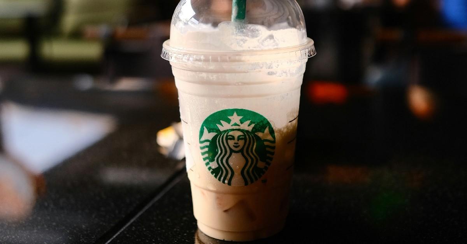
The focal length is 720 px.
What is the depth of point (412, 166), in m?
0.593
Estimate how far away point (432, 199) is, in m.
0.529
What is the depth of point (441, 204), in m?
0.521
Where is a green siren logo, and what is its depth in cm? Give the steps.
Pixel: (236, 146)
Opposite edges: (219, 111), (255, 180)
Apparent size = √((255 − 219)² + (180 − 111)²) = 78 px
Real size ≈ 5.1 cm
Distance = focal length × real size / apparent size = 720 × 5.1 / 78 = 47.1 cm
